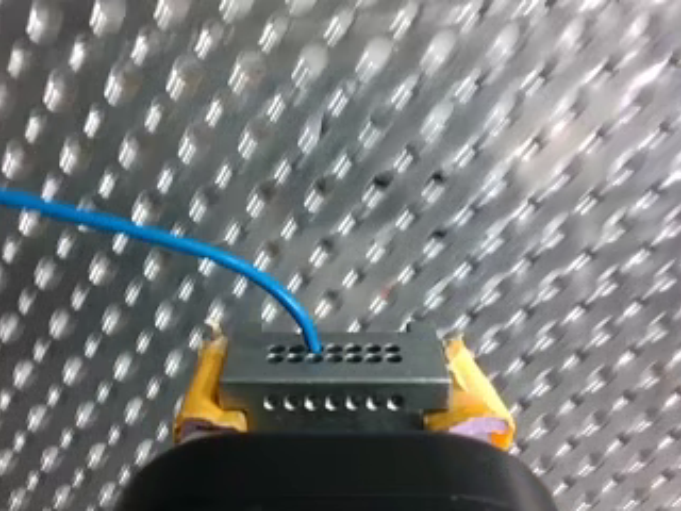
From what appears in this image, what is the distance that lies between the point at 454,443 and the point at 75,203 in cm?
17.8

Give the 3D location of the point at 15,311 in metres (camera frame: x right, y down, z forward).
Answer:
(-0.121, 0.021, 0.236)

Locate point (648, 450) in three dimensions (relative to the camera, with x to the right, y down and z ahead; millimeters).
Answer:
(123, 78, 259)

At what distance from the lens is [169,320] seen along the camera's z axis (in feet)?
0.782

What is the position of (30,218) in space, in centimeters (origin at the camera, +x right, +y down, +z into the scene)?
(-10.8, -1.3, 22.2)

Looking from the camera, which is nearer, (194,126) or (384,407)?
(384,407)

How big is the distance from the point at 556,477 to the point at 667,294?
3.49 inches

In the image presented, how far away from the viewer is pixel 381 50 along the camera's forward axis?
0.200 meters

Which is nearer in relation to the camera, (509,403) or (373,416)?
(373,416)

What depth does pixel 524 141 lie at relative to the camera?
0.211m

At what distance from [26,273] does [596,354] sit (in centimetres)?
21.2

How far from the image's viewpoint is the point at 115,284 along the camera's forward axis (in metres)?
0.231

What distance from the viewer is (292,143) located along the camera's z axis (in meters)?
0.211

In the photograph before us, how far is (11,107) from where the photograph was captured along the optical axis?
20.7 centimetres

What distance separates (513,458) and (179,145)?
0.529ft

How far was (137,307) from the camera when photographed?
235mm

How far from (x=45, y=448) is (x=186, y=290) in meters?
0.097

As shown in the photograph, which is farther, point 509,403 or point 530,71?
point 509,403

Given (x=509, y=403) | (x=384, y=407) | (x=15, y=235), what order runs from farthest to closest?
(x=509, y=403), (x=15, y=235), (x=384, y=407)

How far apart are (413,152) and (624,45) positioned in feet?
0.229

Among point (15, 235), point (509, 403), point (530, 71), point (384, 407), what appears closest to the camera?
point (384, 407)

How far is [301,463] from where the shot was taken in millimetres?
79

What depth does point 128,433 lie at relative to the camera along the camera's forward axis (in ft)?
0.845
